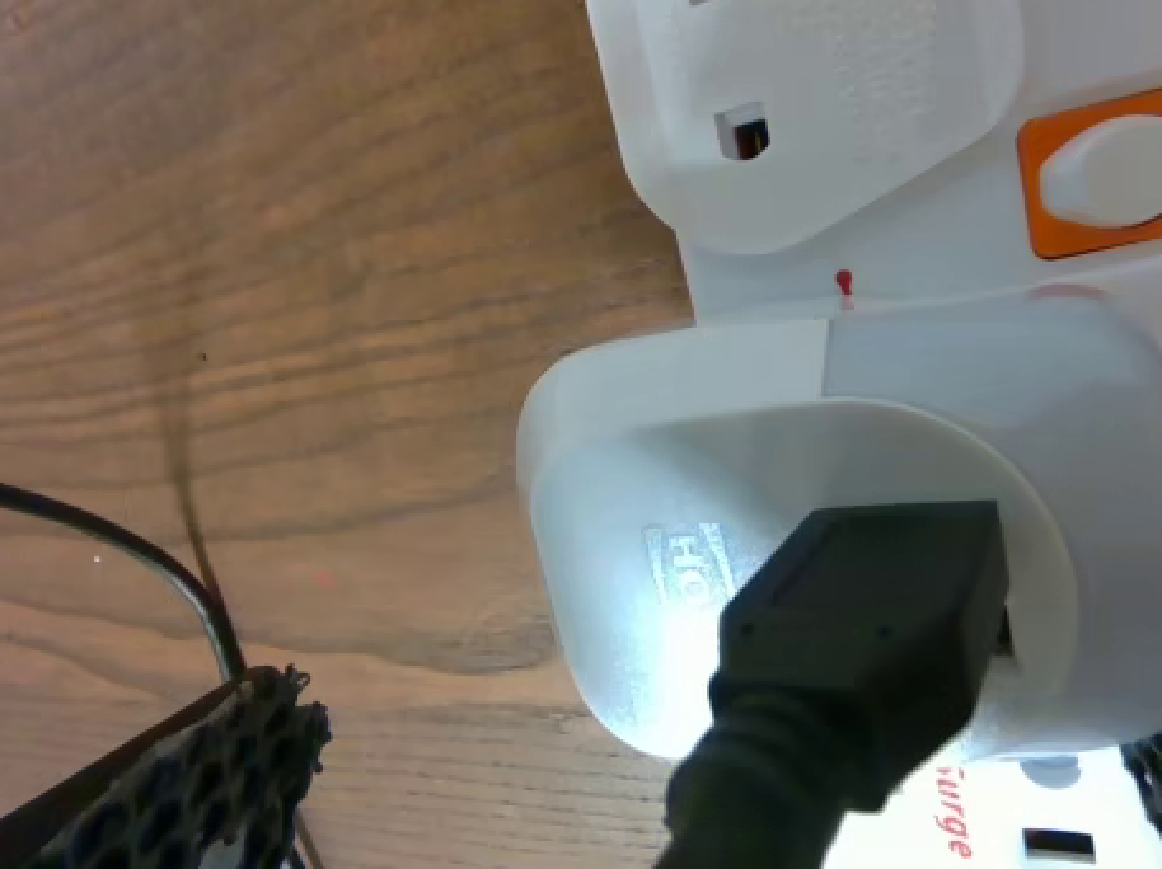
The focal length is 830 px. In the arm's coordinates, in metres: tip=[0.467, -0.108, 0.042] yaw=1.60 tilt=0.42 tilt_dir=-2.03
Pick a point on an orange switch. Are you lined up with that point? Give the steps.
Orange switch: at (1079, 143)
Spot straight below the gripper: (682, 710)
Error right in the picture ≈ 0.037 m
Error up in the picture ≈ 0.063 m
Picture right, in the arm's axes = (cos(yaw), sin(yaw)) = (cos(1.60), sin(1.60)) = (-0.029, 1.000)
Picture up, in the arm's axes = (-sin(yaw), cos(yaw)) = (-1.000, -0.029)
Move = error right * picture right + error up * picture up = 0.037 * (-0.029, 1.000) + 0.063 * (-1.000, -0.029) = (-0.064, 0.035) m
New position = tip + move = (0.467, -0.108) + (-0.064, 0.035) = (0.403, -0.073) m
Length of the move = sqrt((-0.064)^2 + 0.035^2) = 0.073 m
Lined up (within 0.02 m)? 0.073 >= 0.02, so no
